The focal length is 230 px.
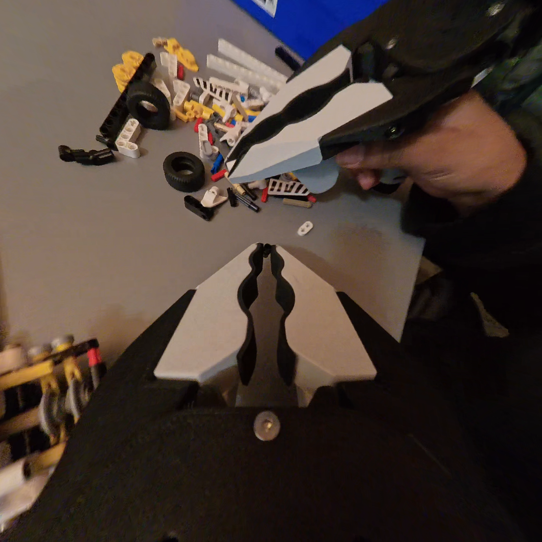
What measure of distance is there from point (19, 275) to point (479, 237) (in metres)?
0.330

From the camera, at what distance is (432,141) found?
140 mm

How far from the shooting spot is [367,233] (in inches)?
8.54

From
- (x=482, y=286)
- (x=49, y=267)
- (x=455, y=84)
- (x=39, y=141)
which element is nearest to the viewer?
(x=455, y=84)

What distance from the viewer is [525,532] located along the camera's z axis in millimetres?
117

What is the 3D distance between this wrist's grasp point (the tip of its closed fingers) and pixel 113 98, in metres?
0.193

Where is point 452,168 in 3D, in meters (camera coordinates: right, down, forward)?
(0.120, -0.068, 0.151)

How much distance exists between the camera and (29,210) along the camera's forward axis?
147 millimetres

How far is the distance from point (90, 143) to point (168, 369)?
19.9cm

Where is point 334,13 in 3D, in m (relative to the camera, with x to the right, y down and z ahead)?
(0.067, -0.268, 0.237)

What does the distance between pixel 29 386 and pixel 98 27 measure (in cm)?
31.2

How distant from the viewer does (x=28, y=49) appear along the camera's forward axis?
189 millimetres

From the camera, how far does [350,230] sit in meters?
0.213

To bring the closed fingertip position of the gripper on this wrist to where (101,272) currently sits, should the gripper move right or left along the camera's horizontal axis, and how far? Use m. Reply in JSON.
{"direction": "left", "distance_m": 0.109}

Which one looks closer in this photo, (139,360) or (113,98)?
(139,360)

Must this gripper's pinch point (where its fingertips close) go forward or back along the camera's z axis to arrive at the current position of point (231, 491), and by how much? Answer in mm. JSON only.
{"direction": "back", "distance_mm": 111}

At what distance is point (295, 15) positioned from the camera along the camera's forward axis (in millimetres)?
260

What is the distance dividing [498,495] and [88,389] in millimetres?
225

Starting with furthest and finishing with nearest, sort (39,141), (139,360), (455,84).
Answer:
(39,141) > (455,84) > (139,360)

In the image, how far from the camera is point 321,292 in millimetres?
95

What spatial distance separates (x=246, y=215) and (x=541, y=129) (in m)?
1.225

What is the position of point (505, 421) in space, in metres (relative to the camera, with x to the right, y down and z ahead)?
(0.148, 0.095, 0.144)

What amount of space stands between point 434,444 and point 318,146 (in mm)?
132

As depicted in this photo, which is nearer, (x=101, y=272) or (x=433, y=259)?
(x=101, y=272)

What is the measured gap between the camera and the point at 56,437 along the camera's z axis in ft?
0.300

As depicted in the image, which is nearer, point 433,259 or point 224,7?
point 433,259

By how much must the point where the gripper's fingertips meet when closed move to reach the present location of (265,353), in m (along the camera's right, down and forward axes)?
(-0.004, 0.071, 0.003)
